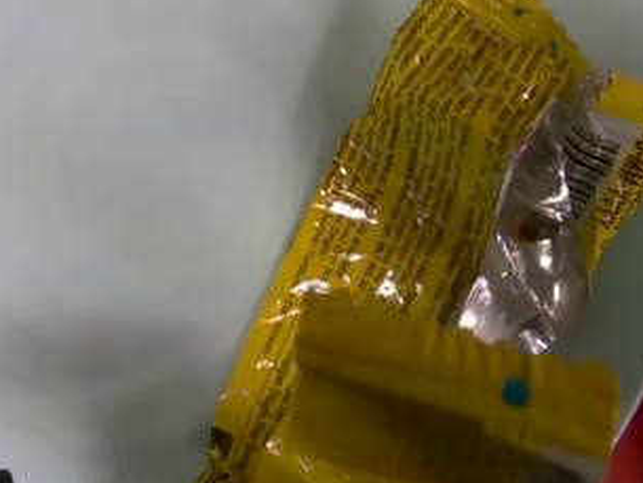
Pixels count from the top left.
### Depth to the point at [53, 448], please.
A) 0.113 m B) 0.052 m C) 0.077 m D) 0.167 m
A

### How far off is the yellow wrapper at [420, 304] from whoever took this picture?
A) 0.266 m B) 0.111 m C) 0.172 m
B

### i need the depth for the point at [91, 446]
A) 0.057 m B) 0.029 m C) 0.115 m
C

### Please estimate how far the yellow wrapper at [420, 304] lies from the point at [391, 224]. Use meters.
0.014 m

